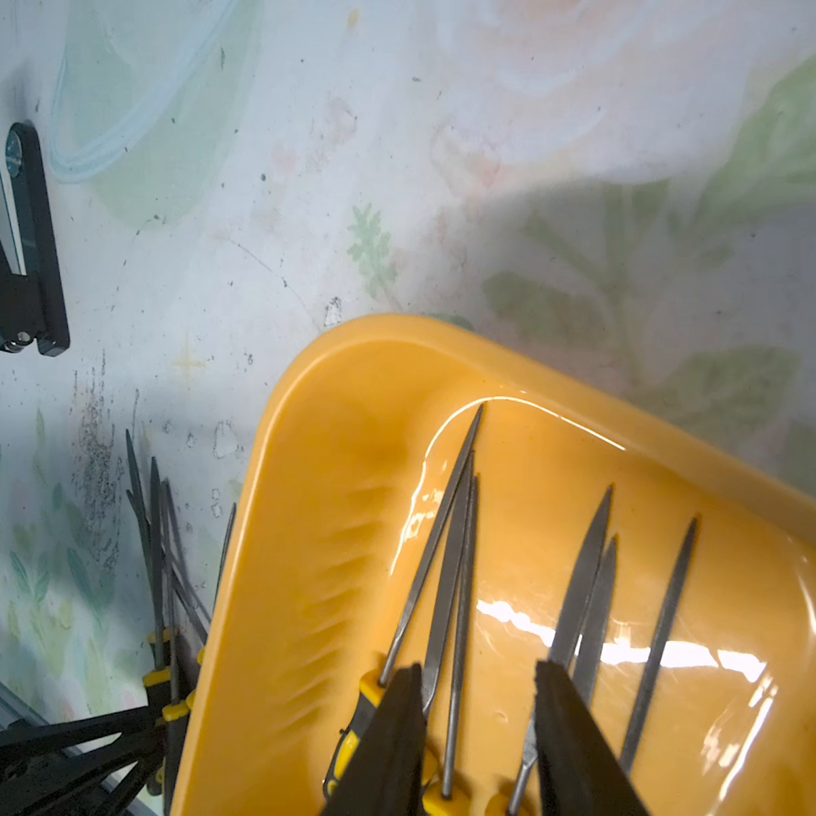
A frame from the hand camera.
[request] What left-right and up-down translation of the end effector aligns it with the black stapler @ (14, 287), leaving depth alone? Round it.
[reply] left: 30 cm, up: 3 cm
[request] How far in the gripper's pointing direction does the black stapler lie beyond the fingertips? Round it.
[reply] ~25 cm
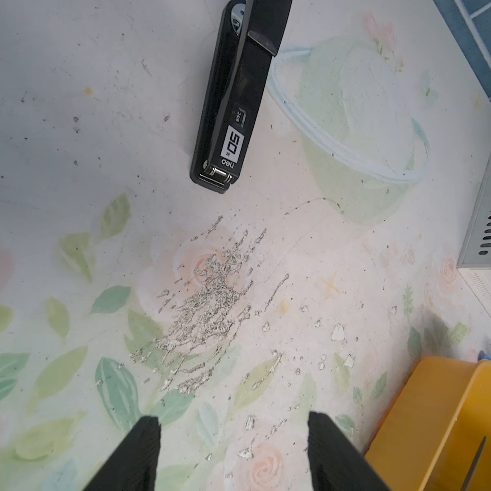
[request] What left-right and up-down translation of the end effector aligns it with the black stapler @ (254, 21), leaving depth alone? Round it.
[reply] right: 1 cm, up: 14 cm
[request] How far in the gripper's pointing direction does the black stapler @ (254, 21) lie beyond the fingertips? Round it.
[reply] ~16 cm
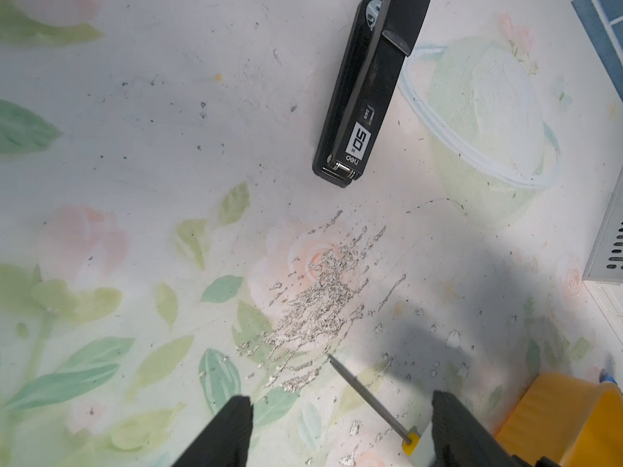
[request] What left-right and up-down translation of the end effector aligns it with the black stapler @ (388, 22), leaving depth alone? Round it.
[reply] right: 3 cm, up: 12 cm
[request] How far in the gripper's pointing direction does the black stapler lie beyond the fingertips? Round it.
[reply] ~16 cm
